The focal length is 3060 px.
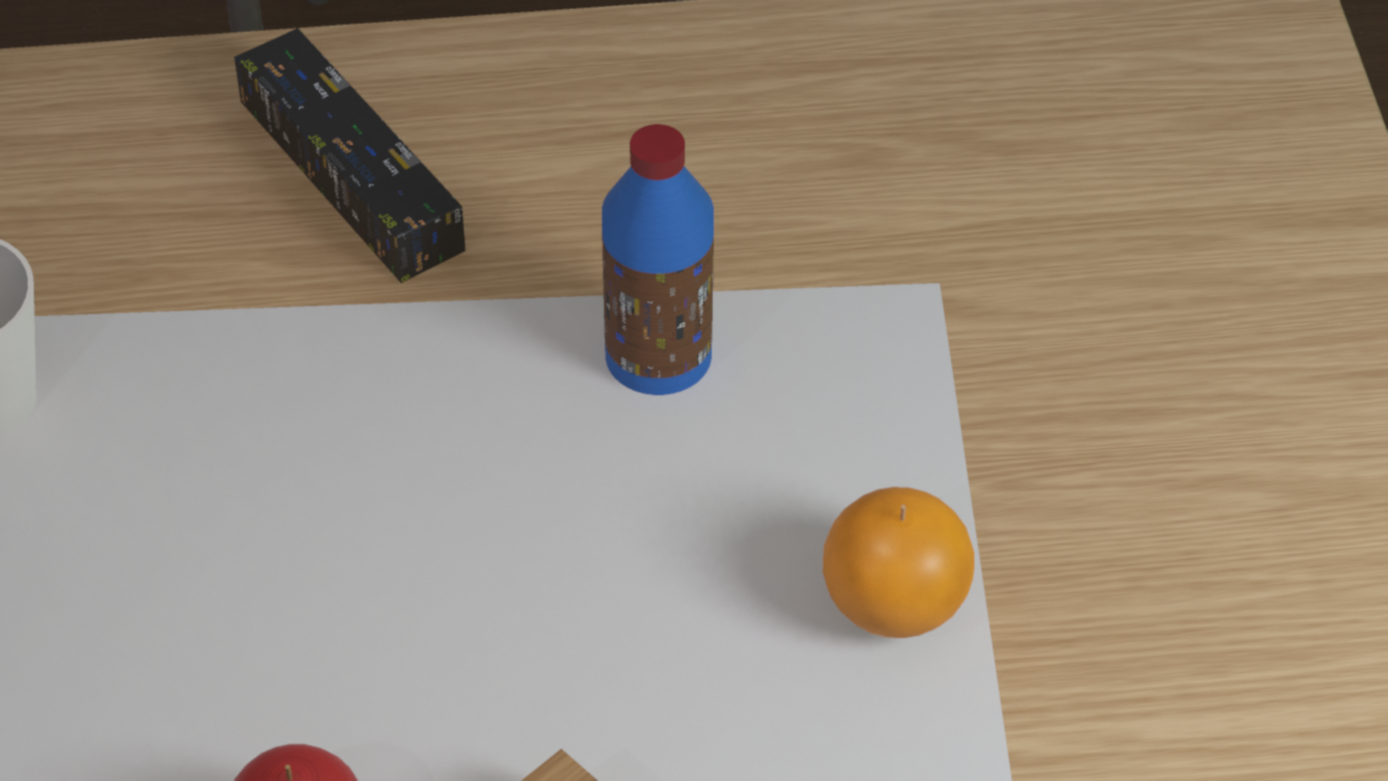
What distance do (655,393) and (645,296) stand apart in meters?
0.082

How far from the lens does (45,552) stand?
1684 mm

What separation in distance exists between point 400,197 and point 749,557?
315 mm

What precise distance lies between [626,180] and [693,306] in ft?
0.293

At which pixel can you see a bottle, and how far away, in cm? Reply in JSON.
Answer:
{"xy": [657, 269], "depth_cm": 168.0}

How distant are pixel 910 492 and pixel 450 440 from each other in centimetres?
27.8

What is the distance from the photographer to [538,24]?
6.447 ft

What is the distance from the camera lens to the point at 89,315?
70.80 inches

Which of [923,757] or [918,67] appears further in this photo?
[918,67]

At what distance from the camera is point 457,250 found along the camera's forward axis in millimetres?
1828

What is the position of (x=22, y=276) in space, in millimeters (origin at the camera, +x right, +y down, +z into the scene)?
(-374, -64, 1704)

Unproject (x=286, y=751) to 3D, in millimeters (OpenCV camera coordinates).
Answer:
(-203, 180, 1526)

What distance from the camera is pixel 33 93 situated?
1.921m

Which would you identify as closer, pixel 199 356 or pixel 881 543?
pixel 881 543

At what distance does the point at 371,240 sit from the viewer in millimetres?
1826

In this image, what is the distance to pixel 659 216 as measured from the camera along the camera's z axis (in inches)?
65.43

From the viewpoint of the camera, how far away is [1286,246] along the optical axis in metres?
1.841

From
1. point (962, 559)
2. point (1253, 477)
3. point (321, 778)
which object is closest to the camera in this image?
point (321, 778)
